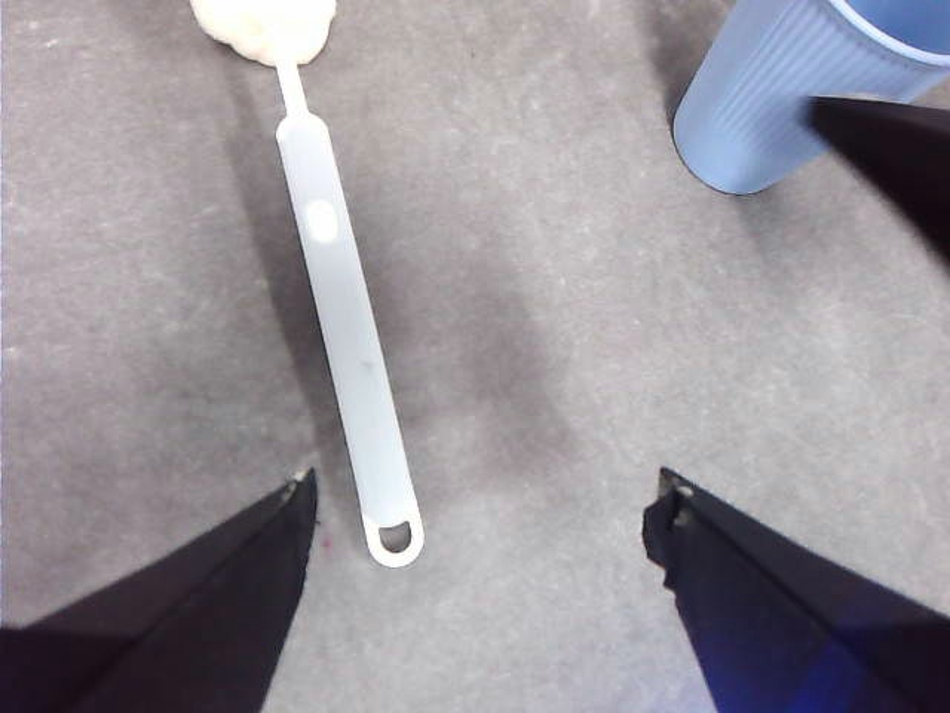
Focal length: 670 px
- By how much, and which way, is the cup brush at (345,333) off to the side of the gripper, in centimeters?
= left 5
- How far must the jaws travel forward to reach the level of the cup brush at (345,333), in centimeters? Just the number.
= 12
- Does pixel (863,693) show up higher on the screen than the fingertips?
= no
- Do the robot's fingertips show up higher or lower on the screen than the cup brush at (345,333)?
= lower
